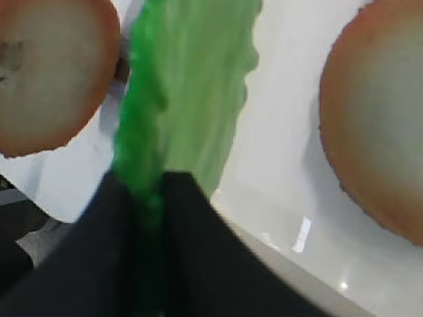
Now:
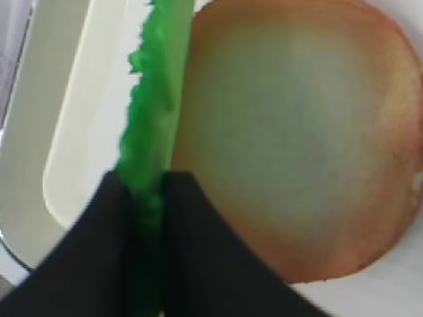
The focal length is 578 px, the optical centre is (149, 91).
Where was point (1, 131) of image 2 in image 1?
hidden
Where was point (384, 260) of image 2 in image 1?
out of view
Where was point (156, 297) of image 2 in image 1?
on the gripper
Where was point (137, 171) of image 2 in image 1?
moved
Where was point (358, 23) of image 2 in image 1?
out of view
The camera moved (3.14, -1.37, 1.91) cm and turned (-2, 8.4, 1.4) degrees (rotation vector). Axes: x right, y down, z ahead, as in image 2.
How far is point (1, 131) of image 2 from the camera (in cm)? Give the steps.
In image 1: hidden, so can't triangulate
Estimated depth ≈ 25.0 cm
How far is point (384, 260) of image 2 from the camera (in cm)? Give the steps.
In image 1: out of view, so can't triangulate
Estimated depth ≈ 19.3 cm
